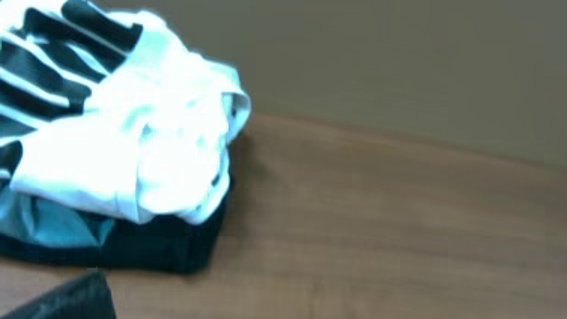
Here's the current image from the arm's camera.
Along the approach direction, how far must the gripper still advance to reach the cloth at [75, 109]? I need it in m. 0.264
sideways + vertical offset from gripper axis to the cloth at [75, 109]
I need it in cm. 21.0 left and 8.0 down
